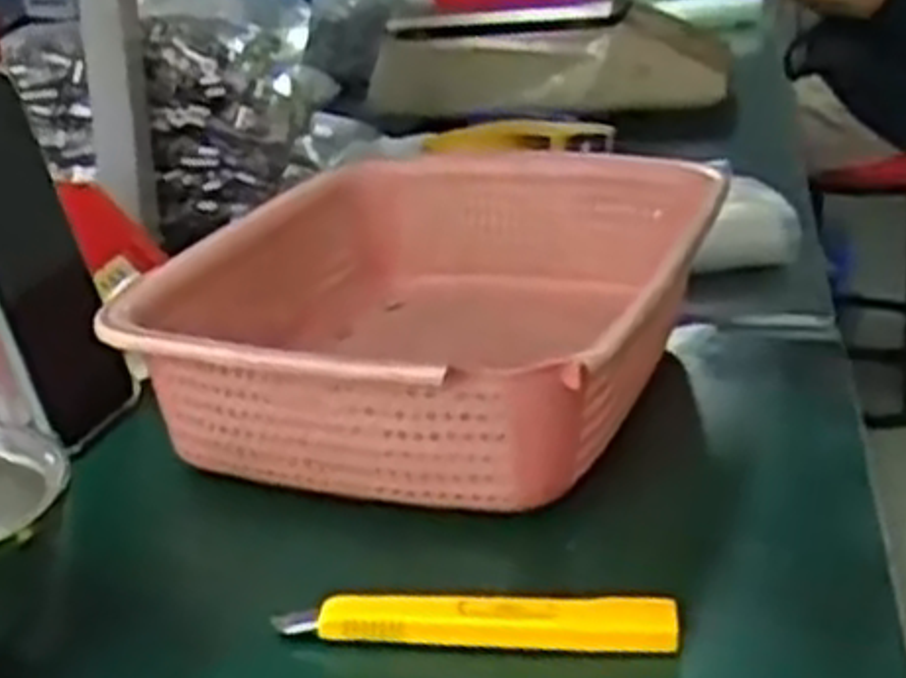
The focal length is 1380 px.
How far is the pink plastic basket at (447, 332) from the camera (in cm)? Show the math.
Edge pixels: (96, 316), (678, 316)
Physical span across the line of sight ≈ 26.6 cm
Span in the image = 678 - 96 = 582 px
Depth = focal length · physical span / span in the image = 1380 · 26.6 / 582 = 63.1 cm
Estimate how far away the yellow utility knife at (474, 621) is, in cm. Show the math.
Edge pixels: (271, 621), (680, 626)
Physical span across the line of sight ≈ 13.2 cm
Span in the image = √((680 - 271)² + (626 - 621)²) = 409 px
Depth = focal length · physical span / span in the image = 1380 · 13.2 / 409 = 44.5 cm
